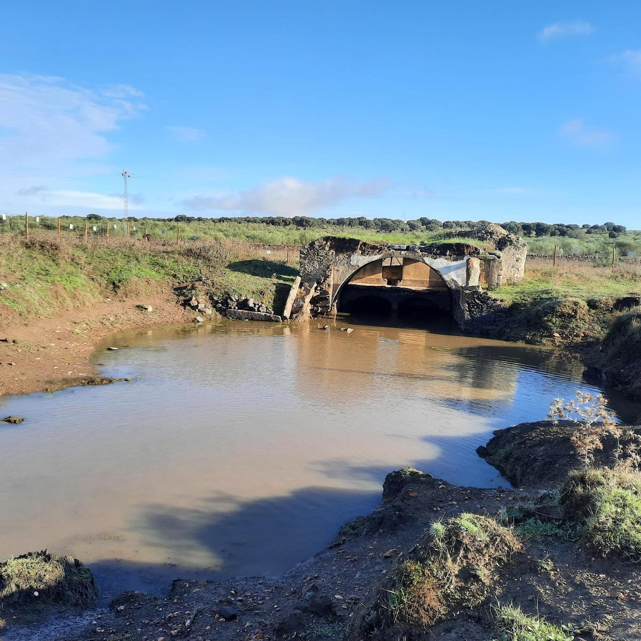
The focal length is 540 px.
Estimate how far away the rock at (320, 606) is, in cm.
416.0
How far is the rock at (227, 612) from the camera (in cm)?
424.6
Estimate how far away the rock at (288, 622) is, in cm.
395.9
